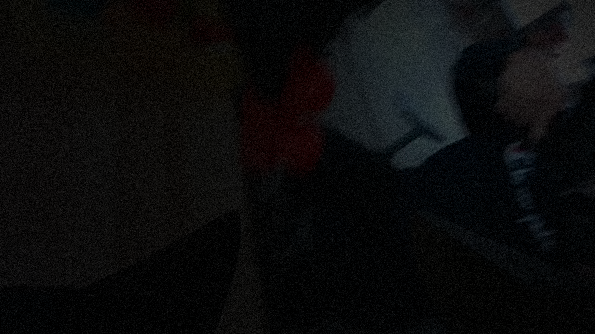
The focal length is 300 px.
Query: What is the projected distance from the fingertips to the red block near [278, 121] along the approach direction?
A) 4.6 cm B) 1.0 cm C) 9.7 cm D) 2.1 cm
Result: A
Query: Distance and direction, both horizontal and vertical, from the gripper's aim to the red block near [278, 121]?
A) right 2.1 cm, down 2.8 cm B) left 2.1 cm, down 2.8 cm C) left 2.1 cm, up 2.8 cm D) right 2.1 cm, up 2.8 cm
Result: C
